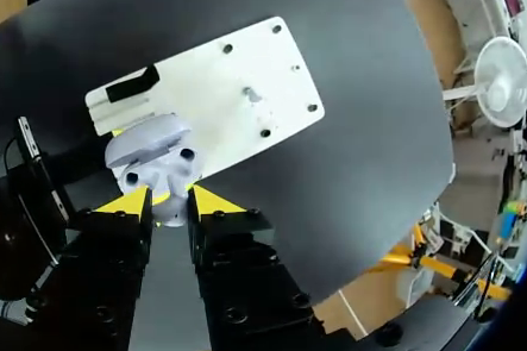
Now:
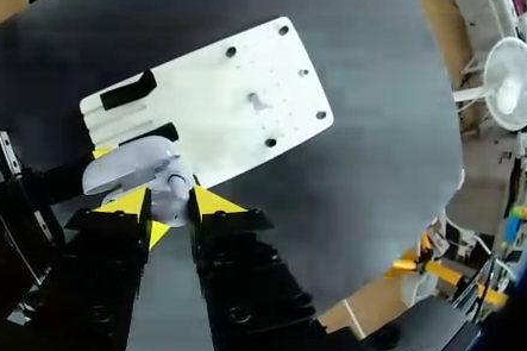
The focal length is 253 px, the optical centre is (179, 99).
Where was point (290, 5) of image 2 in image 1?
[284, 5]
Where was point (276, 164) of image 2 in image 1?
[270, 154]
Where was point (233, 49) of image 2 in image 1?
[230, 46]
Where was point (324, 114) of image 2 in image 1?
[315, 107]
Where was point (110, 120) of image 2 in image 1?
[114, 112]
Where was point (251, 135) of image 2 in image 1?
[247, 125]
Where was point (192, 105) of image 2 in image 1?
[191, 98]
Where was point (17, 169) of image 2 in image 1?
[36, 152]
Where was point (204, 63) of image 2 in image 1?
[202, 59]
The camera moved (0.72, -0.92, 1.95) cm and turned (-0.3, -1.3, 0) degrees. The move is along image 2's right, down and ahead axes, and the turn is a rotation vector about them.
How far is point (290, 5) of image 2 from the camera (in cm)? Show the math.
Match in image 1: (284, 5)
Lens distortion: too large to triangulate
Estimated depth ≈ 31.6 cm
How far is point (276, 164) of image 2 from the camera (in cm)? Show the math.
Match in image 1: (270, 154)
Lens distortion: too large to triangulate
Estimated depth ≈ 29.3 cm
